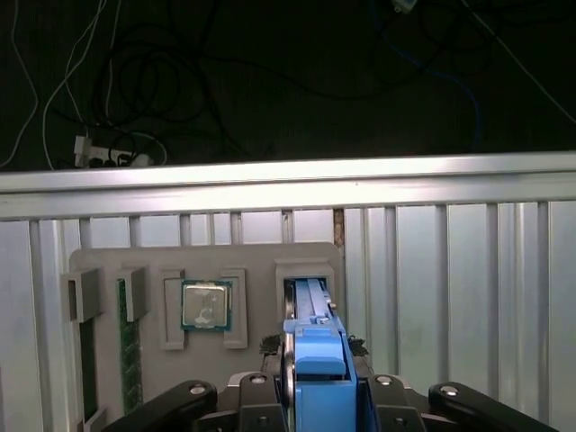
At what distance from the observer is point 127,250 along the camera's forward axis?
271mm

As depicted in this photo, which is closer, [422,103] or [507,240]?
[507,240]

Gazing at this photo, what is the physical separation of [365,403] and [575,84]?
1.386 metres

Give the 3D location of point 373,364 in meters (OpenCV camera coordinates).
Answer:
(0.068, 0.114, 0.282)

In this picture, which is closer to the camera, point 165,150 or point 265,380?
point 265,380

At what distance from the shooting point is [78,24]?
110.3 centimetres

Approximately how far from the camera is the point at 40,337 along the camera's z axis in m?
0.281

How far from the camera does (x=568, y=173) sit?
0.899ft

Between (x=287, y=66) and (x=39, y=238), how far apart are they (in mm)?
961

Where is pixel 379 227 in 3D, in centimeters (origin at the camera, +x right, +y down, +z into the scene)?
(7.1, 0.5, 27.7)

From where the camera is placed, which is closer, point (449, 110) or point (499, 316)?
point (499, 316)

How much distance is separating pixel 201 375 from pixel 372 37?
43.33 inches

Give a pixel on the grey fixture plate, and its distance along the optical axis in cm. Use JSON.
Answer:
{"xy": [260, 256], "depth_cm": 27.1}

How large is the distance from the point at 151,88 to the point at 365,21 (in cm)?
69.1

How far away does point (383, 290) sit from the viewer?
10.99 inches

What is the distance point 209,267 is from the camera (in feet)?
0.880

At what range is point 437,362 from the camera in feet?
0.922

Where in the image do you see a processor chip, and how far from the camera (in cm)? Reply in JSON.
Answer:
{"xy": [206, 305], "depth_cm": 25.9}

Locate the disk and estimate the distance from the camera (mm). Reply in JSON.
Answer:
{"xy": [315, 356], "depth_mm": 123}

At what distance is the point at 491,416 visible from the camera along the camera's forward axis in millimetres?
94
